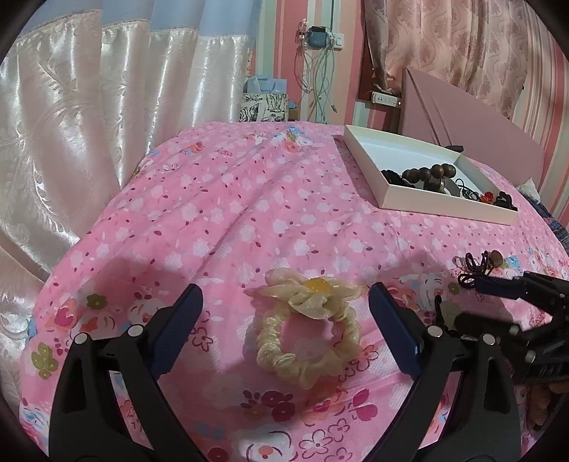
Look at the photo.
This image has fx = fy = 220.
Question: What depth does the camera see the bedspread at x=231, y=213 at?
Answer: About 21.1 centimeters

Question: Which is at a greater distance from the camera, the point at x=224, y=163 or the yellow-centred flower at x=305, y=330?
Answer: The point at x=224, y=163

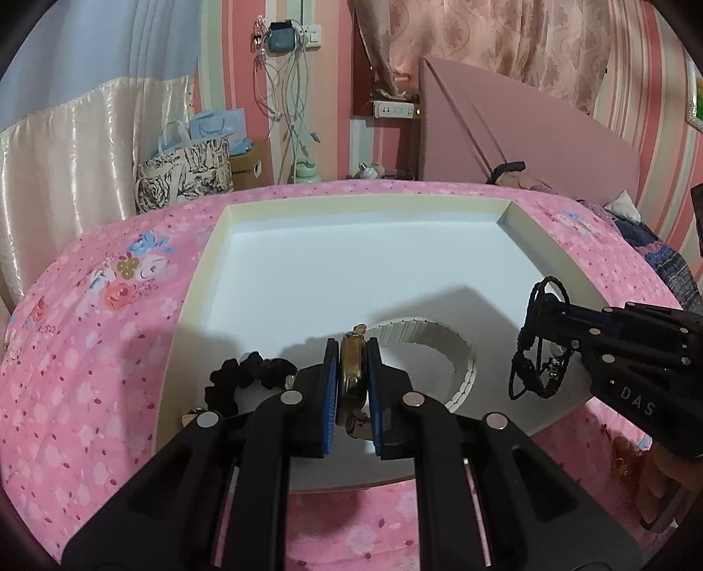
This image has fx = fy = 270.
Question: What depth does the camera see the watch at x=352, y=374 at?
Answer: About 9.8 centimeters

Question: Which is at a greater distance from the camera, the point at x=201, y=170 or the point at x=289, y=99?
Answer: The point at x=289, y=99

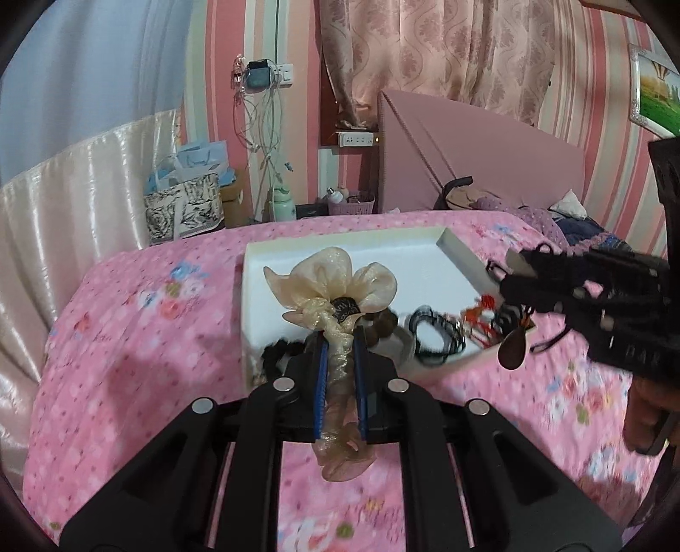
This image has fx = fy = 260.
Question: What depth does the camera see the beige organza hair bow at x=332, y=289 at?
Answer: About 11.8 centimeters

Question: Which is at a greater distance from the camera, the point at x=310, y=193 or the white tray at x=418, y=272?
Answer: The point at x=310, y=193

